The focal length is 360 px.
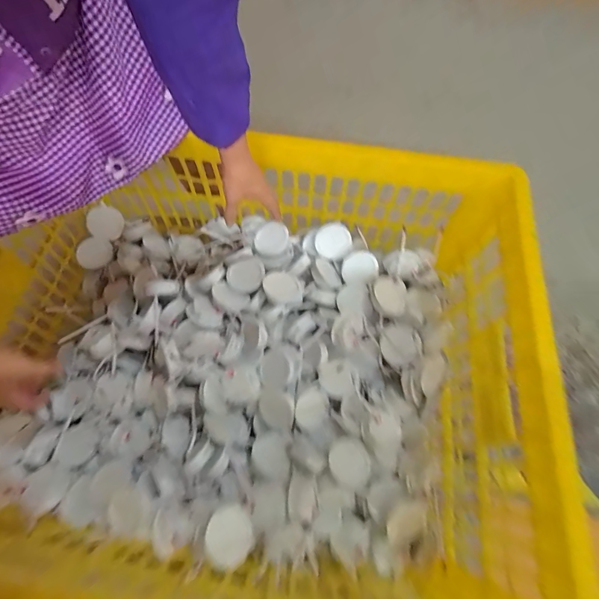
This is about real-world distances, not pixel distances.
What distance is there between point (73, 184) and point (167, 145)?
15.5 centimetres

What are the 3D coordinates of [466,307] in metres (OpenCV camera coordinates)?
(0.294, 0.013, 0.648)

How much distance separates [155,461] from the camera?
0.610 metres

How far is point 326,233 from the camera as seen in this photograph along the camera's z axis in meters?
0.730

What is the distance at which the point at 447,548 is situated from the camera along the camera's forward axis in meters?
0.616

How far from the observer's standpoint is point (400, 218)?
0.683m

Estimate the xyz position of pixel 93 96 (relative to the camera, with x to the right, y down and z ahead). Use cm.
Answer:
(-28.4, -28.1, 48.3)

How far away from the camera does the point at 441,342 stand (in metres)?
0.694

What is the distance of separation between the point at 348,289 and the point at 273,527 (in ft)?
1.388

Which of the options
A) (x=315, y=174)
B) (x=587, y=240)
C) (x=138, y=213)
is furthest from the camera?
(x=587, y=240)

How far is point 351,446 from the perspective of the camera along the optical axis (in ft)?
2.124

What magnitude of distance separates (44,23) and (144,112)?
0.154m

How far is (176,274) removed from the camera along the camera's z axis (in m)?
0.772

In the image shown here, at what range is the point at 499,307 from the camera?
0.538 meters

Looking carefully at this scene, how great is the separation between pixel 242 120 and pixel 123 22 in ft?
0.745

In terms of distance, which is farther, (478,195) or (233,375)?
(233,375)

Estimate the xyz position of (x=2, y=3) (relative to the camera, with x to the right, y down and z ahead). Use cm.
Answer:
(-30.3, -30.3, 35.2)

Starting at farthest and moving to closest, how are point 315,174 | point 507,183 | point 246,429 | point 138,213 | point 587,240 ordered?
1. point 587,240
2. point 138,213
3. point 246,429
4. point 315,174
5. point 507,183

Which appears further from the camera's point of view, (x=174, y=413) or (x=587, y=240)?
(x=587, y=240)

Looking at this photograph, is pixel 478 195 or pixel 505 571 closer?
pixel 505 571

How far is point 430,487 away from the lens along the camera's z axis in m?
0.649

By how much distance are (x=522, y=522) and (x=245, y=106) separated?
1.899 feet

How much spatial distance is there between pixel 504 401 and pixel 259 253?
1.582 ft
